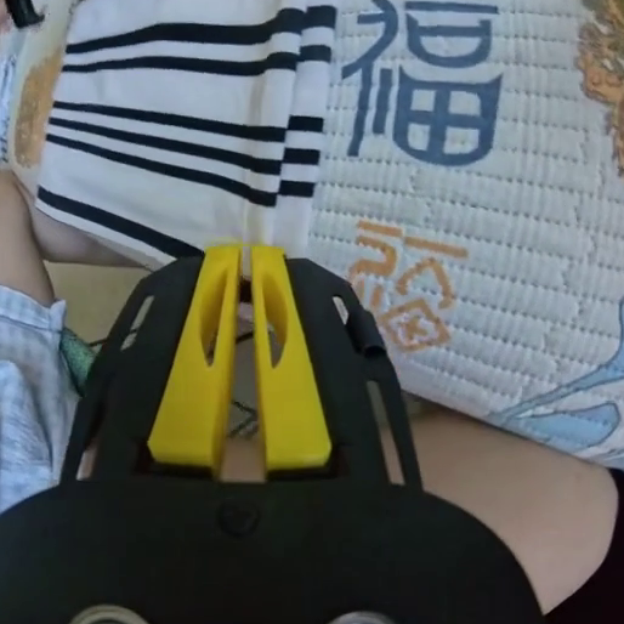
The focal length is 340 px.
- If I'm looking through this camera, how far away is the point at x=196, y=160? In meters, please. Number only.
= 0.19
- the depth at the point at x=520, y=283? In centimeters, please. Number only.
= 15
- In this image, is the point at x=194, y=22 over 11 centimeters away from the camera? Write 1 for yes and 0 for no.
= 1
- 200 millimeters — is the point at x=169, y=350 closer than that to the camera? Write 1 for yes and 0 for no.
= 1
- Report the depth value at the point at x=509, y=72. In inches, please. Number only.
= 5
